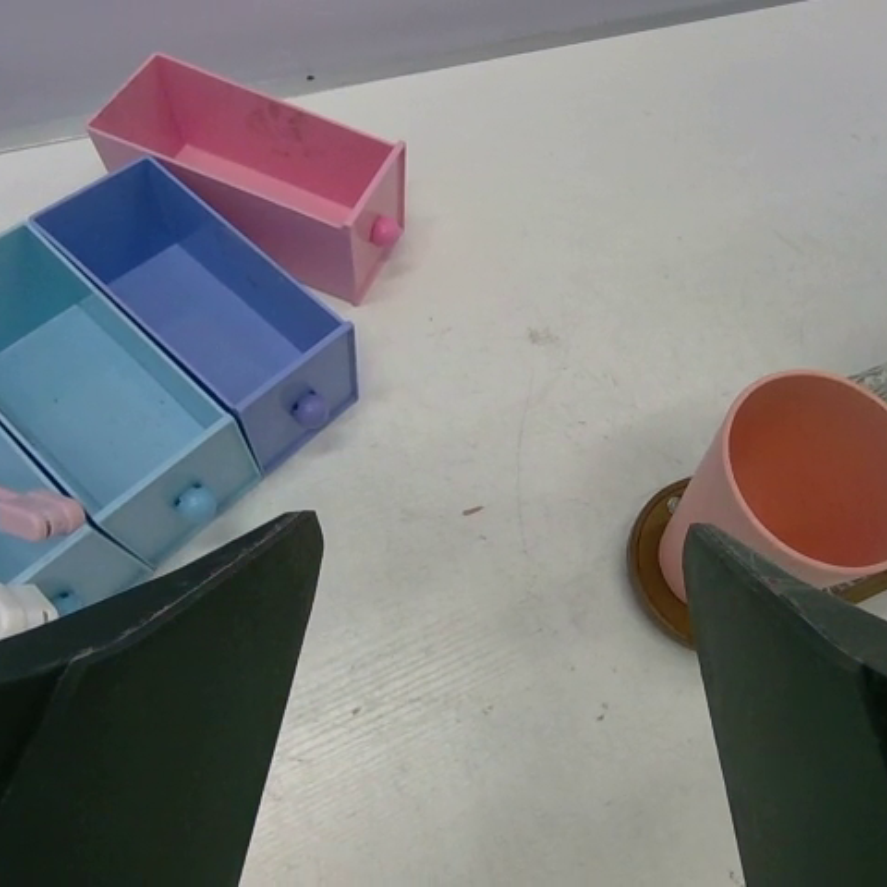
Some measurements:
Q: How far should you strafe to line up with the pink toothbrush located at x=36, y=516? Tell me briefly.
A: Just about 19.4 centimetres left.
Q: In the left-right direction, how far is the cup from the fingers? Tell me briefly.
A: Maybe 14.2 centimetres right.
Q: How deep is the pink bin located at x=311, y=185 relative to the fingertips, in the gripper's pointing direction? Tell me briefly.
A: About 36.3 centimetres along the axis.
Q: Sideways distance, fingertips to the pink bin? Tell me briefly.
A: For the pink bin: 14.3 centimetres left.
Q: How far ahead of the fingertips, along the gripper's axis, is the cup? Tell me briefly.
A: 13.2 centimetres from the fingertips.
Q: What is the depth gap between the gripper fingertips and the pink toothbrush located at x=36, y=516, along the approach direction only? Tell me briefly.
A: 8.0 centimetres.
